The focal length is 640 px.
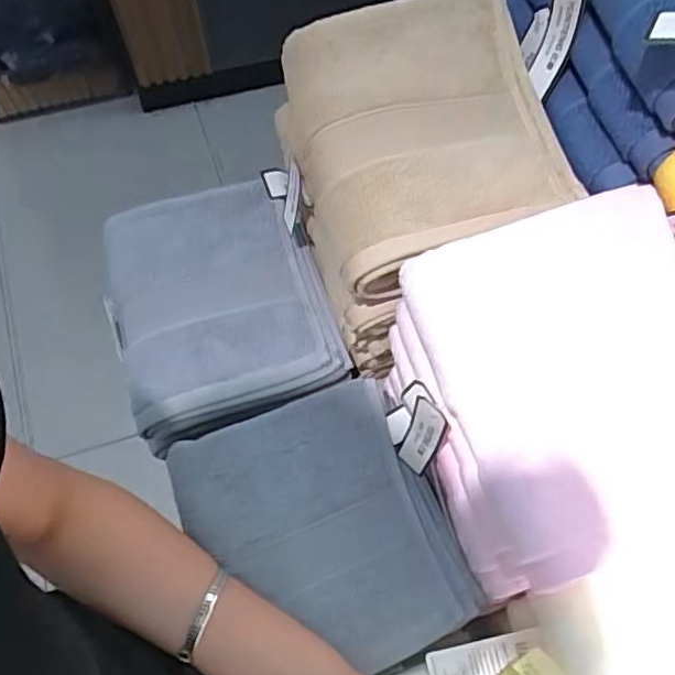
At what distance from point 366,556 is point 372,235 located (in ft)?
0.723

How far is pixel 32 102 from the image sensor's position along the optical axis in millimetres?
2156

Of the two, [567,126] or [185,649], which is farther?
[567,126]

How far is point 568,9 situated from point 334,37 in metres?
0.158

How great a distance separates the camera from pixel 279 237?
0.561 metres

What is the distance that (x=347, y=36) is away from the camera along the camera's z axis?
0.459m

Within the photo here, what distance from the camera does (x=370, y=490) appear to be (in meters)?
0.453

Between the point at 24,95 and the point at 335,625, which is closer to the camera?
the point at 335,625

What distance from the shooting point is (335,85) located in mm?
447

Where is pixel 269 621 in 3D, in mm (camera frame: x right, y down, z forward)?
(-43, 178, 394)

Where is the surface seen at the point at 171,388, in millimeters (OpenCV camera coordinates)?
(-132, 41, 517)

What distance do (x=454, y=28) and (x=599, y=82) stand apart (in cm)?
10.8

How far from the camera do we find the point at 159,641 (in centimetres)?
38.3

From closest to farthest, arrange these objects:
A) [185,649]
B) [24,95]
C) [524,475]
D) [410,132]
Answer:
[524,475], [185,649], [410,132], [24,95]

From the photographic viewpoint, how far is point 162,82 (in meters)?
2.013

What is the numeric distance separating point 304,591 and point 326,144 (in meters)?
0.304

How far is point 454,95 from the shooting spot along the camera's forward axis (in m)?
0.451

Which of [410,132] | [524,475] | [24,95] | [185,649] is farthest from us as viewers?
[24,95]

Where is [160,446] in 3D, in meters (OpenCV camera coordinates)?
(-0.149, 0.092, 0.545)

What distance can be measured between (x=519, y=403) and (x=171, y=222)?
32.2 cm

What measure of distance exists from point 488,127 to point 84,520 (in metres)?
0.364

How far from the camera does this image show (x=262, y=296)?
1.786 feet
